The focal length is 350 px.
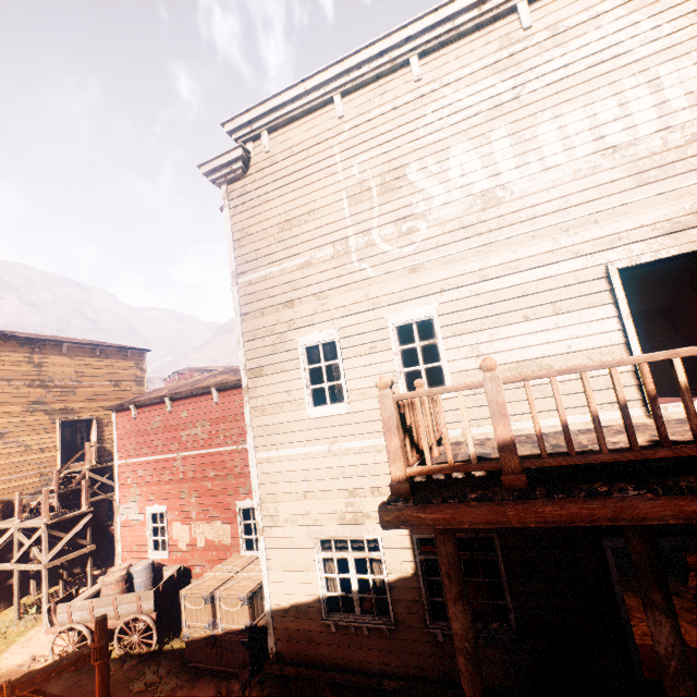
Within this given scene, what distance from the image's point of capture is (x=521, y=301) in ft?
19.4

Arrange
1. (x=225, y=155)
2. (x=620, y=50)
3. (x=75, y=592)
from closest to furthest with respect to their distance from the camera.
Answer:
1. (x=620, y=50)
2. (x=225, y=155)
3. (x=75, y=592)

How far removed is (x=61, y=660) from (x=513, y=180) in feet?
32.4

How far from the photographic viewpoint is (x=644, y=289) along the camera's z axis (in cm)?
837

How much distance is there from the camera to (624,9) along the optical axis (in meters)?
5.76

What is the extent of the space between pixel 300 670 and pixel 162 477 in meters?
8.18

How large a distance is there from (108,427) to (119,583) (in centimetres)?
1130

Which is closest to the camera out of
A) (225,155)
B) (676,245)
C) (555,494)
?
(555,494)

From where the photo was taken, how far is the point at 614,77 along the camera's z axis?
571 centimetres

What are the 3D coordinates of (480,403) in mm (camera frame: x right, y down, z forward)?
(2277, 946, 5996)

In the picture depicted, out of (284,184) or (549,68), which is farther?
(284,184)

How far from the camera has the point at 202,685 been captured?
316 inches

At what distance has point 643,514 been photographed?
2.50 m

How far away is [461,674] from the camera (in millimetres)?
3336

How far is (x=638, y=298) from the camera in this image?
8.74 m

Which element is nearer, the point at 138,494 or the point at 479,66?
the point at 479,66

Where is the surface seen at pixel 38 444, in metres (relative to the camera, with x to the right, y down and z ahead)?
(-14.11, 4.39, 15.87)

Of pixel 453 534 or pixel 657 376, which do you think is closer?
pixel 453 534

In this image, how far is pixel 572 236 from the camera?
5715 millimetres

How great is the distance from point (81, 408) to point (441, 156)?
20193mm

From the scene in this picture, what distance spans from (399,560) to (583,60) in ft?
30.3

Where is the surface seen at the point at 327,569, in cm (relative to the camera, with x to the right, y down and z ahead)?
(-42, 438, 692)

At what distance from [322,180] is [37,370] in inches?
679
